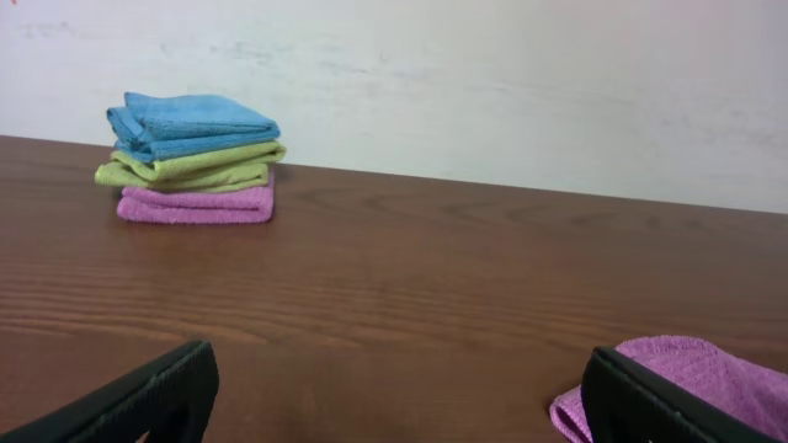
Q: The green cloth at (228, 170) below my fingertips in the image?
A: no
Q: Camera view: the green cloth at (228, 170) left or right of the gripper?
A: left
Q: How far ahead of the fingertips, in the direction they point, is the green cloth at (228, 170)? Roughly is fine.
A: approximately 36 cm
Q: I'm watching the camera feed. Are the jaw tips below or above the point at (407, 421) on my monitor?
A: above
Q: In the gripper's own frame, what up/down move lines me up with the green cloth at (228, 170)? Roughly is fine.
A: down: 8 cm
